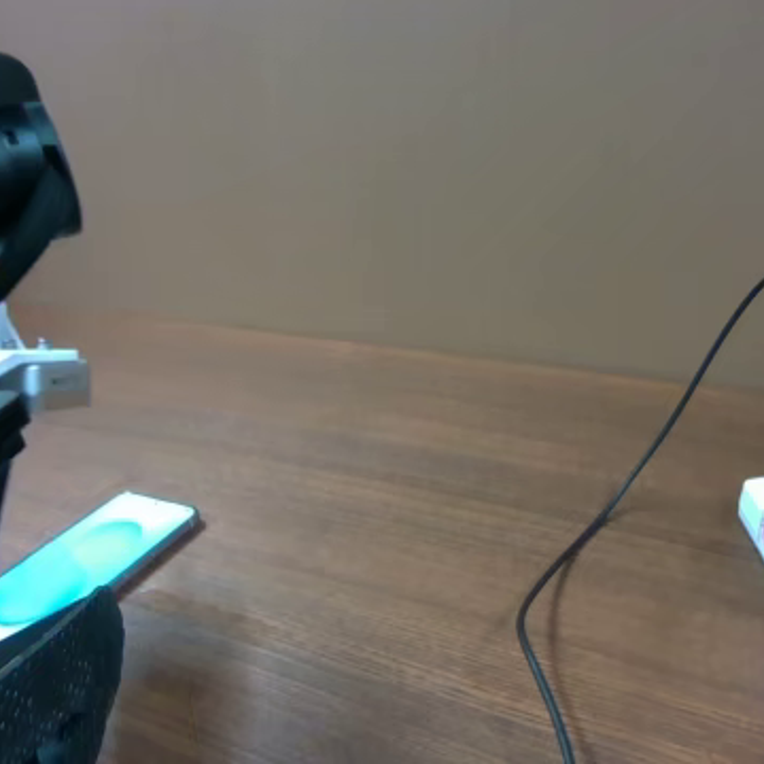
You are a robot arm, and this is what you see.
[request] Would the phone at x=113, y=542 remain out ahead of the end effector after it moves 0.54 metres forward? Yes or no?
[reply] no
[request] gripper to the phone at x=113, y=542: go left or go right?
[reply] left
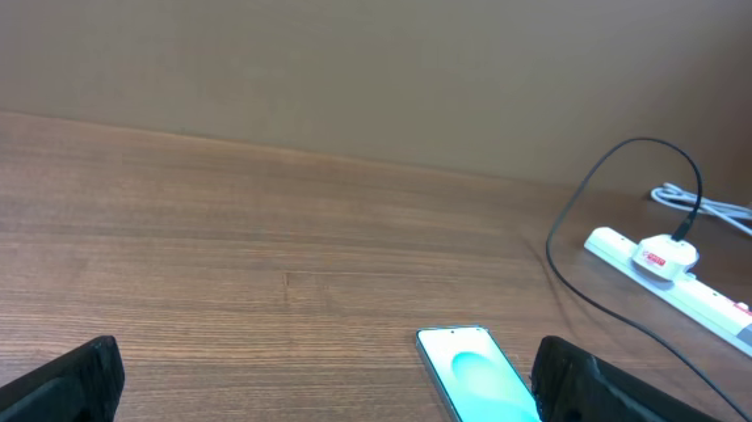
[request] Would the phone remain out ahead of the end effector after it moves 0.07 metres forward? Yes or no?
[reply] yes
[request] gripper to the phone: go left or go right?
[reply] right
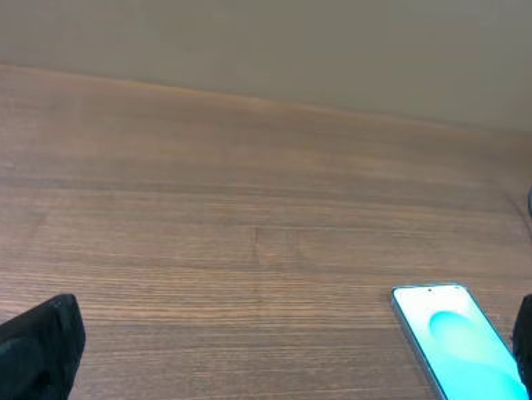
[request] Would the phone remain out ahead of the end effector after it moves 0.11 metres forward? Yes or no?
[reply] yes
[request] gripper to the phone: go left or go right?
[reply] right
